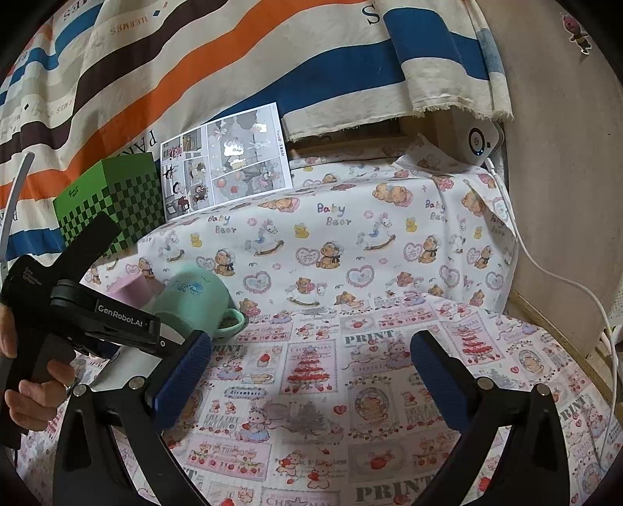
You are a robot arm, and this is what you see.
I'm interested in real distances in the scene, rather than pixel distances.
range the spot at pixel (192,89) to the spot at pixel (219,98):
6cm
distance the spot at pixel (428,231) to the picture card at (230,159):
31cm
camera depth of the spot at pixel (490,297):
30cm
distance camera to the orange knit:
orange knit not visible
